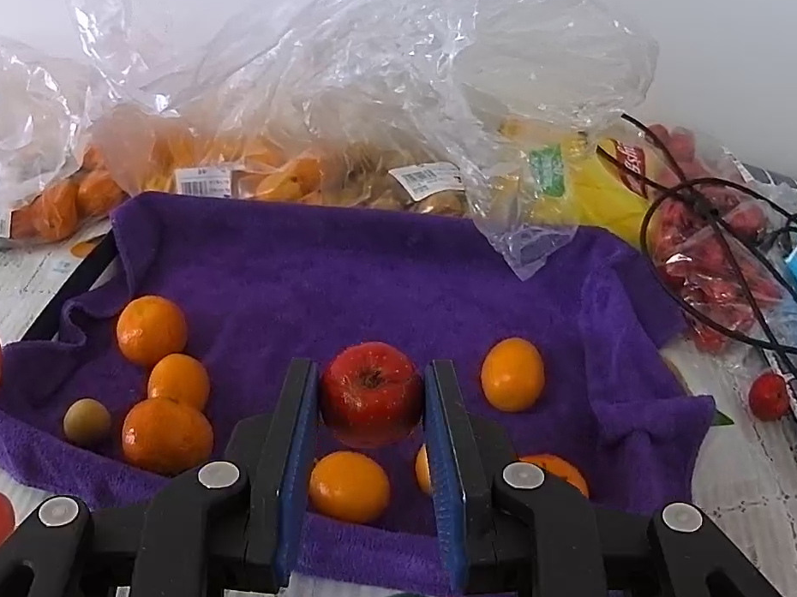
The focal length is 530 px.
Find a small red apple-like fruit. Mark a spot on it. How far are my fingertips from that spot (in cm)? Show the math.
Where the fingertips would meet: pixel (375, 386), depth ≈ 12.9 cm
Small red apple-like fruit: pixel (372, 386), depth ≈ 10.9 cm
Ahead = object depth - fingertip depth = 10.9 - 12.9 = -2.0 cm
Right of the fingertips ≈ -0.1 cm
Down from the fingertips ≈ -0.6 cm
Total distance = sqrt(ahead^2 + right^2 + down^2) = sqrt((-2.0)^2 + (-0.1)^2 + (-0.6)^2) = 2.1 cm
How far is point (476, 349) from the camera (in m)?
0.284
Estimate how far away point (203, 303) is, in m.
0.321
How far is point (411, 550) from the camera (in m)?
0.170
